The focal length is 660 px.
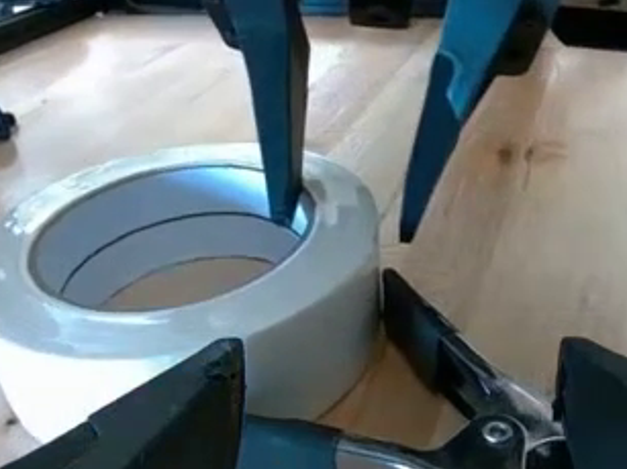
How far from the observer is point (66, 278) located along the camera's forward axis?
0.201 metres

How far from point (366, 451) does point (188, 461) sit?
0.066 meters

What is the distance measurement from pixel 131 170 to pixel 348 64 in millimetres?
235

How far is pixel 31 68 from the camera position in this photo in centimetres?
47.9

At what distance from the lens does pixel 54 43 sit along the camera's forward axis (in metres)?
0.536

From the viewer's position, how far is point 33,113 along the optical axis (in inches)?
15.68

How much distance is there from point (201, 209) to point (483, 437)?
0.128 meters

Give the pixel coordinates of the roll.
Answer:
(172, 298)

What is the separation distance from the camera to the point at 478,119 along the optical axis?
32.6cm

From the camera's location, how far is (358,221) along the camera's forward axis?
0.609 ft

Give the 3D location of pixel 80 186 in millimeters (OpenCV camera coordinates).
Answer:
(-73, -15, 212)

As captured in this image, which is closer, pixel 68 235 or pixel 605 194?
pixel 68 235

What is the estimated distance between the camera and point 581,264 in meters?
0.216

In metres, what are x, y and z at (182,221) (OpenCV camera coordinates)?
(-0.044, -0.004, 0.228)

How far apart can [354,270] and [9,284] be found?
89 mm

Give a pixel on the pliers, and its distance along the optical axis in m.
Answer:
(476, 443), 0.133 m

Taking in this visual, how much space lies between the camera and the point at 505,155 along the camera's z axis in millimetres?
290

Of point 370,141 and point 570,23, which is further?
point 370,141
